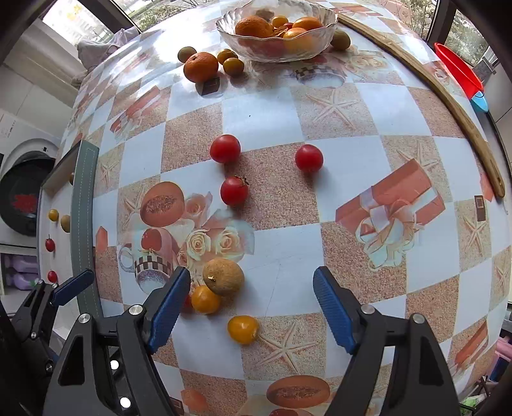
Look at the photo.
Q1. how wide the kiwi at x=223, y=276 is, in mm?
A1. 26 mm

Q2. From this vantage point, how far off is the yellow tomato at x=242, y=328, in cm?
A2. 11.8 cm

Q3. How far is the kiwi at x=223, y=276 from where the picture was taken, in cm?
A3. 11.7 cm

